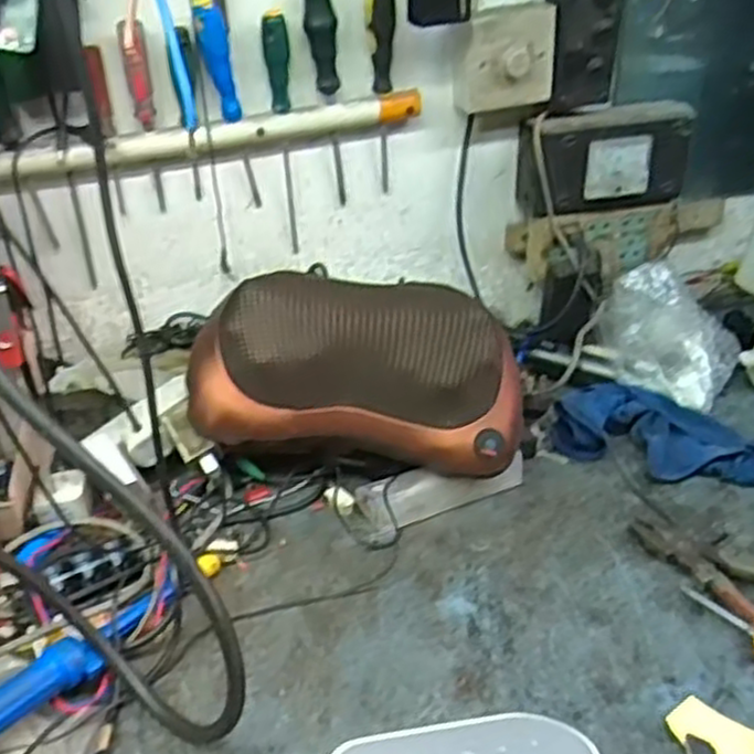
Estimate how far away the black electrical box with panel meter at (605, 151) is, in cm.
87.2
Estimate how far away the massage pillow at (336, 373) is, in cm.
75.9
